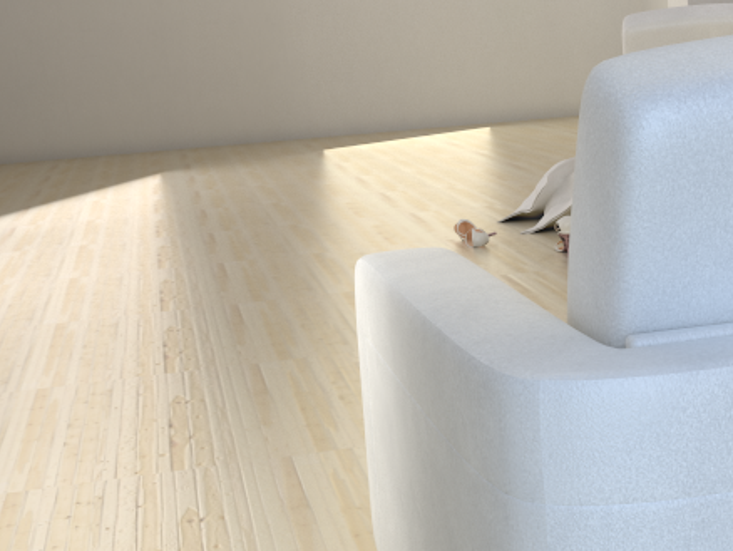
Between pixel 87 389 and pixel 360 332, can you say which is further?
pixel 87 389

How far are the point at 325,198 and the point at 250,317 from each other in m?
2.99

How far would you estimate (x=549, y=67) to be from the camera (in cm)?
1181

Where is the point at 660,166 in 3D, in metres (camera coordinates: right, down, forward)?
(0.26, -0.10, 1.31)

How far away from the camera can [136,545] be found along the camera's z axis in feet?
8.81

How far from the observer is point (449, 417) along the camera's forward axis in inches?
58.6

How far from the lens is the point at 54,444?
339 centimetres

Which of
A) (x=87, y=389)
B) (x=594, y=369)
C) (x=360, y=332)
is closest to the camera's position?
(x=594, y=369)

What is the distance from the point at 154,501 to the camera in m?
2.92

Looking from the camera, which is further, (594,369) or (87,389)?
(87,389)

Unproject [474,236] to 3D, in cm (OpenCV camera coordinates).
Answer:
(41, -15, 562)

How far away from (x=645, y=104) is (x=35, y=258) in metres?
5.22

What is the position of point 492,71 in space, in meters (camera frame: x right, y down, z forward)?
(1.01, -1.63, 11.75)

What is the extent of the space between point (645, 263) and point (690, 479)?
20 centimetres

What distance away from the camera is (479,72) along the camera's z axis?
38.5ft

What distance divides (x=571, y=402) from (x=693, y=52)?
36 centimetres

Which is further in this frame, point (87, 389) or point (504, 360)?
point (87, 389)

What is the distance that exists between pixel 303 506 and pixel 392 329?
1.09m

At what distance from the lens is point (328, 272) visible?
5.35 m

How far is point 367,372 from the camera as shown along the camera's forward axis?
6.78ft

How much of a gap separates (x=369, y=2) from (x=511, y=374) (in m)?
10.5

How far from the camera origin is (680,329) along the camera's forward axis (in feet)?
4.55

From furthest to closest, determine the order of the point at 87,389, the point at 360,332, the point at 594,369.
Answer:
the point at 87,389
the point at 360,332
the point at 594,369
